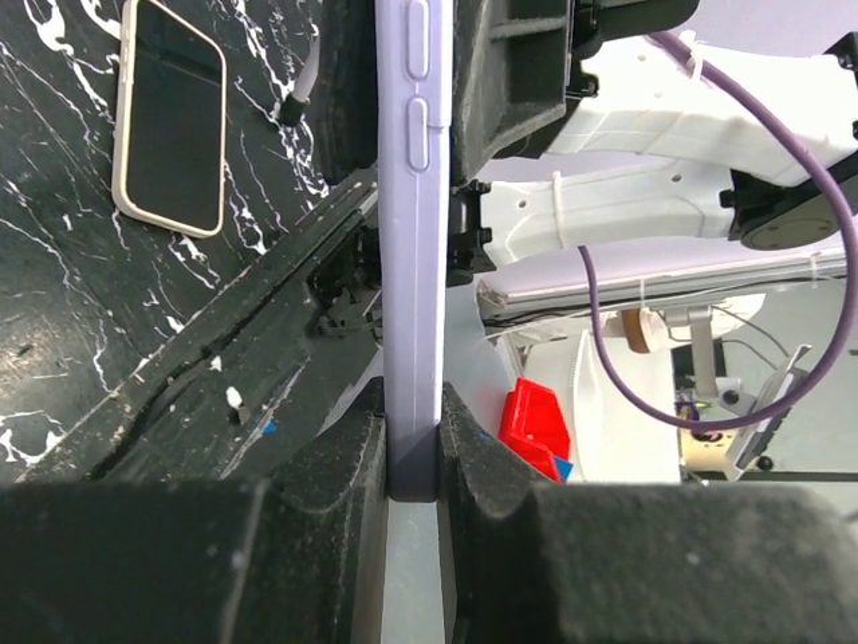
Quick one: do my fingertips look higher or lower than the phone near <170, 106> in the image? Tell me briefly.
The fingertips are lower in the image.
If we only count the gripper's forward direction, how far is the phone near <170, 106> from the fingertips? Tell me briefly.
Depth-wise, along the approach, the phone near <170, 106> lies in front of the fingers by 253mm.
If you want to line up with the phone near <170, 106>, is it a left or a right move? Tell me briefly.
With respect to the fingers, the phone near <170, 106> is located on the left.
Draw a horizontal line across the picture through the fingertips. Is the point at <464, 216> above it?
Yes.
